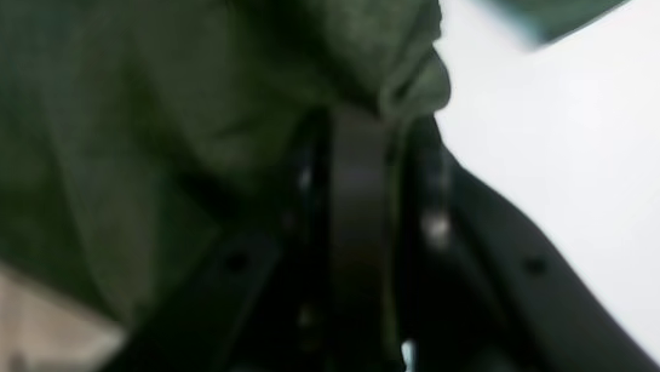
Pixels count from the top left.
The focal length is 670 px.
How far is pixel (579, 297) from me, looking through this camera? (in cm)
7.3
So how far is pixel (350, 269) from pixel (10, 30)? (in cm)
13.8
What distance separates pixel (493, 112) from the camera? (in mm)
227
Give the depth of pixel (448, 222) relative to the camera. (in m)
0.090
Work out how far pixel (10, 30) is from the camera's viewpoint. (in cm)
18.6
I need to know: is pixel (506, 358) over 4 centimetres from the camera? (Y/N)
Y
